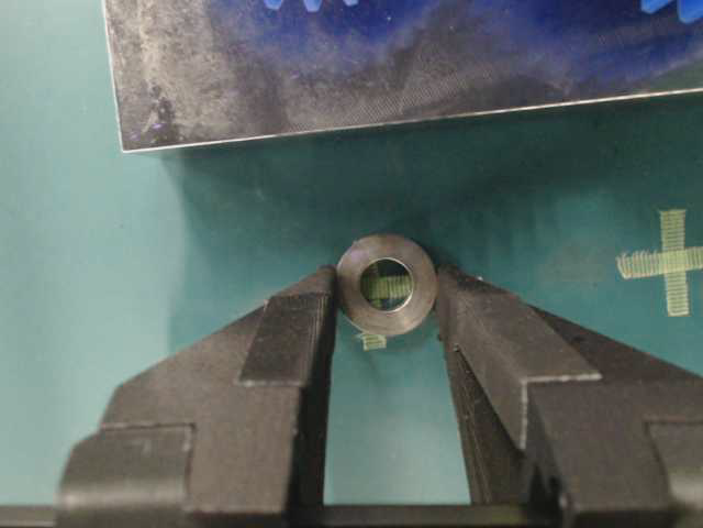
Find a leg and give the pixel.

Can't see any leg.

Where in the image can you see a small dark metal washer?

[385, 284]

